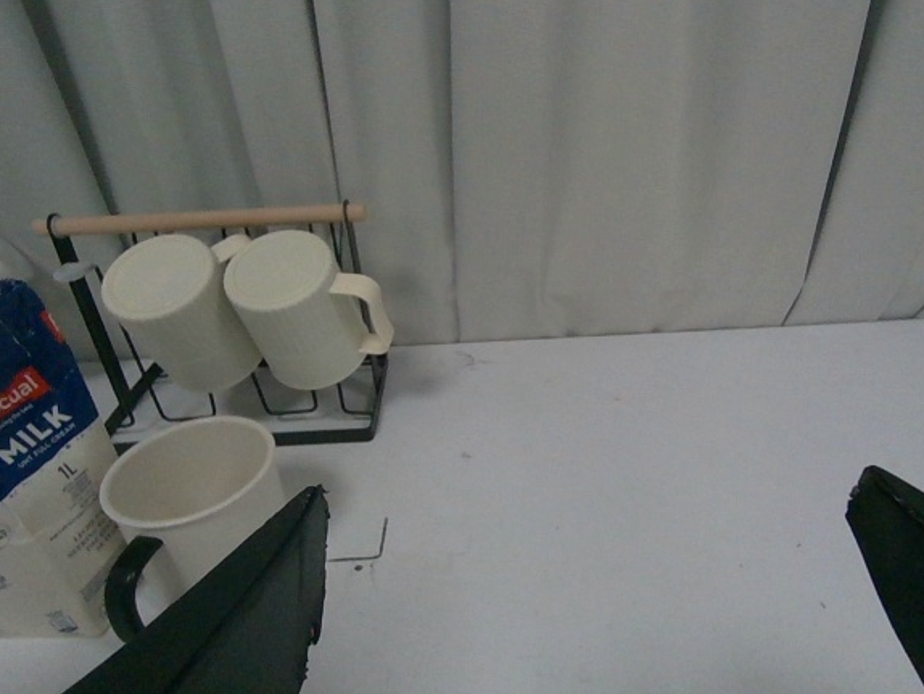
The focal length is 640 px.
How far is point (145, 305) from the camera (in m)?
0.417
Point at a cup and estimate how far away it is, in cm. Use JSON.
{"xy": [297, 305], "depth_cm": 42.0}
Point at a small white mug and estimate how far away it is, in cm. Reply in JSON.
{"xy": [197, 487], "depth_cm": 41.8}
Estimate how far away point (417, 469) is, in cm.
49.4
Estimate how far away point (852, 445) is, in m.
0.508
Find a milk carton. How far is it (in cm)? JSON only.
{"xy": [57, 546], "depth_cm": 34.2}
